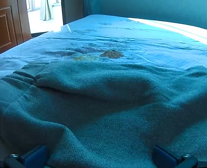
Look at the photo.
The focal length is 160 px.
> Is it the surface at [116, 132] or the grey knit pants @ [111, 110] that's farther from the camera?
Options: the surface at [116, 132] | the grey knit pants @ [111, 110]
the grey knit pants @ [111, 110]
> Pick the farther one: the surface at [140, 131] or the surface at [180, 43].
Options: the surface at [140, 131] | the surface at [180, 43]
the surface at [180, 43]
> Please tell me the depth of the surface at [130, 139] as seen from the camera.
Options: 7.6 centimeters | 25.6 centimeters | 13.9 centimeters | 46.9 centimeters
13.9 centimeters
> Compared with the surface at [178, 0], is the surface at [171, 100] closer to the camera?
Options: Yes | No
Yes
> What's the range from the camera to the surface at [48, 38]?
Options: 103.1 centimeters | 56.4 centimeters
56.4 centimeters
